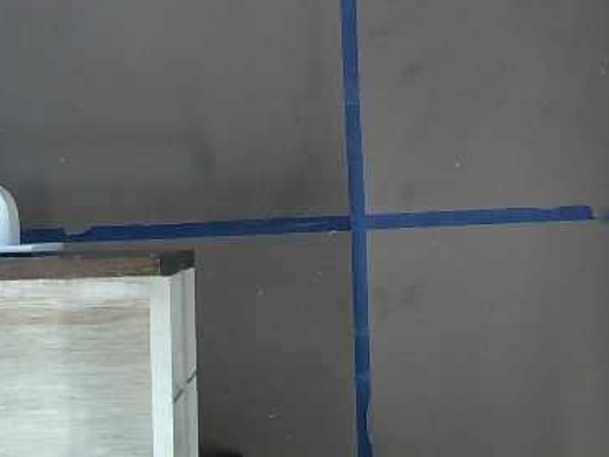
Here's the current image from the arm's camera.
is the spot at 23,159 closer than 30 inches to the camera Yes.
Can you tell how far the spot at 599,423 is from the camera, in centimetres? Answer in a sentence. From where the picture was taken, the spot at 599,423 is about 51.0 centimetres away.
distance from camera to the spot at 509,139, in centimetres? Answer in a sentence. Seen from the camera, the spot at 509,139 lies at a depth of 49.2 centimetres.
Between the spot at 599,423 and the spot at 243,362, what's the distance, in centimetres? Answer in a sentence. The segment joining the spot at 599,423 and the spot at 243,362 has a length of 24.4 centimetres.
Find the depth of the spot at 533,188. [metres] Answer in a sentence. The estimated depth of the spot at 533,188 from the camera is 0.495 metres.
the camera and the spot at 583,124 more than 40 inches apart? No.
